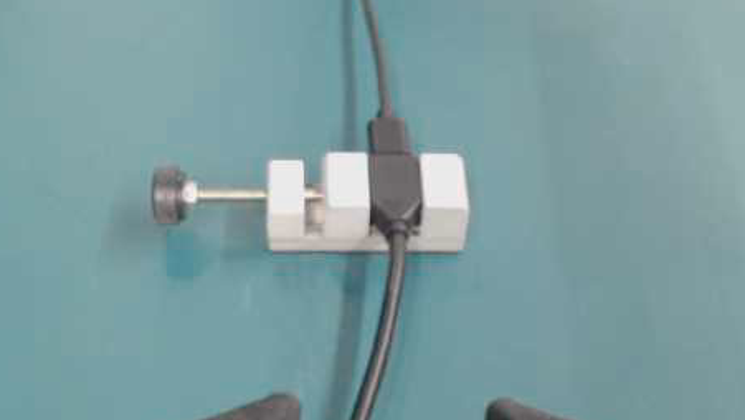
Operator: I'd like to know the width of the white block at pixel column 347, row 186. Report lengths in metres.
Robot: 0.014
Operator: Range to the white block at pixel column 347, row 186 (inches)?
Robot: 12.7
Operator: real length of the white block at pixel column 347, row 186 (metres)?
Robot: 0.028
